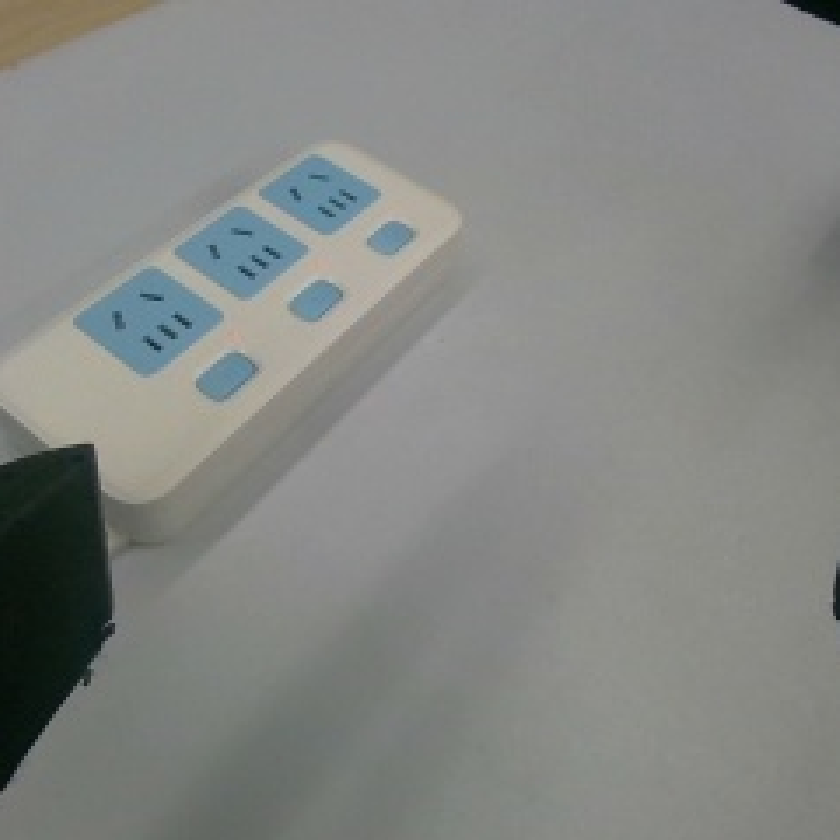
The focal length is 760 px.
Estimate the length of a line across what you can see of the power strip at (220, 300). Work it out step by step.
True span ≈ 7.2 cm
Edge pixels: (169, 245), (312, 399)
Span in pixels = √((312 − 169)² + (399 − 245)²) = 210 px
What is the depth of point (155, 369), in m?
0.23
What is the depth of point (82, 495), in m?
0.08
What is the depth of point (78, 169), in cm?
31.6
